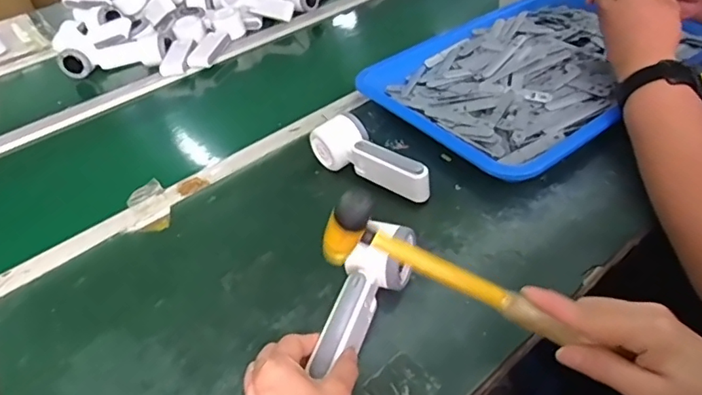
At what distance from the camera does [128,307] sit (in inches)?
21.34

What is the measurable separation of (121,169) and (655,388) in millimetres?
964

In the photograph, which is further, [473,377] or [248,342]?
[248,342]

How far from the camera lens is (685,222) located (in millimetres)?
473

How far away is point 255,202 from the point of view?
633mm

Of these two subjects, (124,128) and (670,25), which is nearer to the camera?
(670,25)

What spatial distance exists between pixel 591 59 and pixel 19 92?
1.346 m

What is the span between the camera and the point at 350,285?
457mm

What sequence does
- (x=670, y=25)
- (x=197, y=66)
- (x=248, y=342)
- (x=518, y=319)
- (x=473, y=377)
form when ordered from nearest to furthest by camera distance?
1. (x=518, y=319)
2. (x=473, y=377)
3. (x=248, y=342)
4. (x=670, y=25)
5. (x=197, y=66)

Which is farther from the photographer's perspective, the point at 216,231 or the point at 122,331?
the point at 216,231

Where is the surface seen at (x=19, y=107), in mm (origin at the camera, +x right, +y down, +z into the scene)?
(-854, -234, 1381)

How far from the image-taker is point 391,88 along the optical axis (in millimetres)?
756

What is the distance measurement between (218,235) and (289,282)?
12.1 centimetres

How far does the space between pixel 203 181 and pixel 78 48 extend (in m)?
0.531

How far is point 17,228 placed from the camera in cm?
94.4

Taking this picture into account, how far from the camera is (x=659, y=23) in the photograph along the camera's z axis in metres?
0.553

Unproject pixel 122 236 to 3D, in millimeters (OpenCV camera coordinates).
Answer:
(-260, 43, 615)

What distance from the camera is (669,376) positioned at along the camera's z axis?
30.8cm

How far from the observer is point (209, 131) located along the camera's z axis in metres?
1.782

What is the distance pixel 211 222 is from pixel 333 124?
183mm

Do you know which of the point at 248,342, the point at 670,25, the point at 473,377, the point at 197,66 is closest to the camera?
the point at 473,377

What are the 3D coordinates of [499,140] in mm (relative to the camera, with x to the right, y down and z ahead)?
(174, -67, 607)

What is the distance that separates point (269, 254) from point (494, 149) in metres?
0.278
